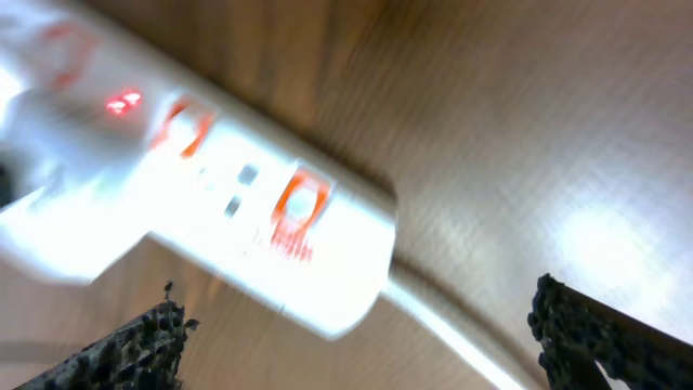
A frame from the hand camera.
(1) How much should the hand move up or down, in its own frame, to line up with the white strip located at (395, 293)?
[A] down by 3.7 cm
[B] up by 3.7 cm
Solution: [A]
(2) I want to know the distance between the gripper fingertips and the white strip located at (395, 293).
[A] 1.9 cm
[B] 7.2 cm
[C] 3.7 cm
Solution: [B]
